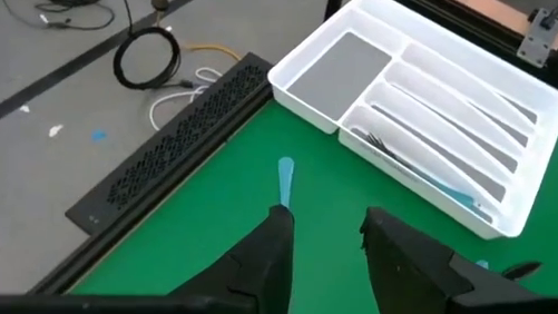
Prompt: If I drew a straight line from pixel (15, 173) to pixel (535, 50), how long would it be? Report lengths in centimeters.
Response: approximately 171.5cm

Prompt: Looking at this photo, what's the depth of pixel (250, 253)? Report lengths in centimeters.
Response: approximately 7.5cm

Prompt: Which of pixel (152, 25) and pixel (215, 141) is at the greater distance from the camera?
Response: pixel (152, 25)

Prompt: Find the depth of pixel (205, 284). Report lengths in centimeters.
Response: approximately 6.2cm

